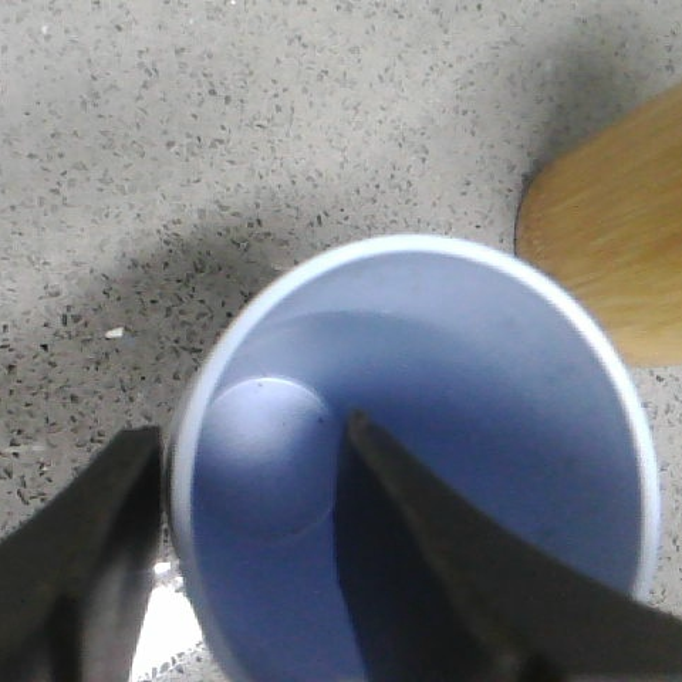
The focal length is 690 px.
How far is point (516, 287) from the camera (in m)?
0.12
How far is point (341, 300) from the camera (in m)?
0.14
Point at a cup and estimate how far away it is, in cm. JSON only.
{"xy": [436, 334], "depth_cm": 14.3}
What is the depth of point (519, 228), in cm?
23.4
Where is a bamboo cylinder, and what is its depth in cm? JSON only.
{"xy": [610, 220], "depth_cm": 19.0}
